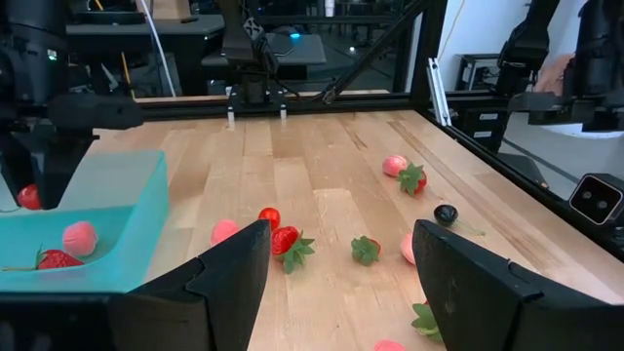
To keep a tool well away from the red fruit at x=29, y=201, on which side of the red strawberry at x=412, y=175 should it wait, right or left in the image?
right
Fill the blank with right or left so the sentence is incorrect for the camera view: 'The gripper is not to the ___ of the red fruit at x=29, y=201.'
right
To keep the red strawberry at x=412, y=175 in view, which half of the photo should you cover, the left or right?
left
